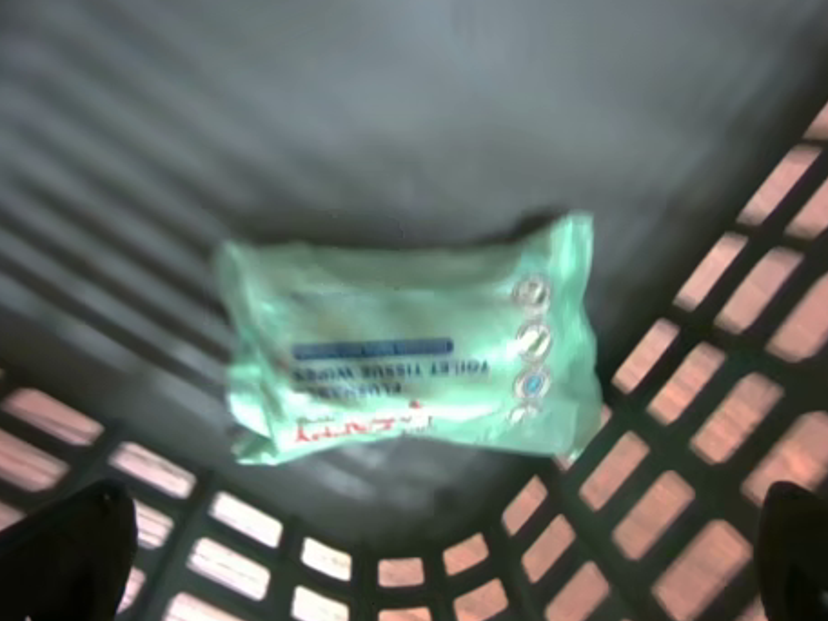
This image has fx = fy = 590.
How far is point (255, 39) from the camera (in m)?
0.193
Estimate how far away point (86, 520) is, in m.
0.081
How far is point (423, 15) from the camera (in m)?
0.198
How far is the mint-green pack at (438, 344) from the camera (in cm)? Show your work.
True size ≈ 12.3 cm
Edges: (233, 361), (593, 332)
Size in pixels = √((593 − 233)² + (361 − 332)²) = 361 px
Depth = focal length × true size ÷ size in pixels = 590 × 12.3 ÷ 361 = 20.1 cm
